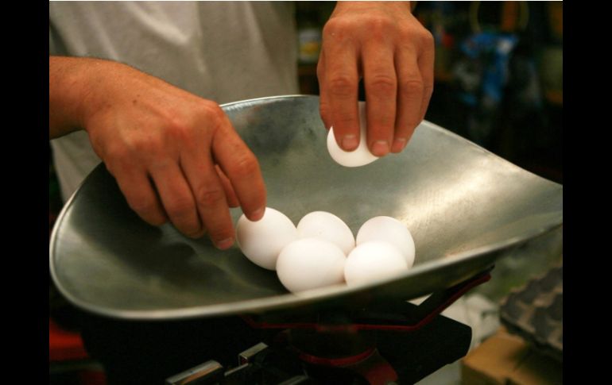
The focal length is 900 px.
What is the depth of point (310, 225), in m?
0.654
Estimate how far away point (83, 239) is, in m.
0.588
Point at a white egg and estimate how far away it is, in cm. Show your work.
Position in the image: (310, 264)
Endpoints: (276, 268), (345, 260)
Size in the image = sqrt((345 - 276)^2 + (268 - 260)^2) = 69 px
Real size ≈ 4.7 cm
Depth = focal length * real size / size in the image = 900 * 4.7 / 69 = 61.3 cm
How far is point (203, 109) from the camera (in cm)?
58.6
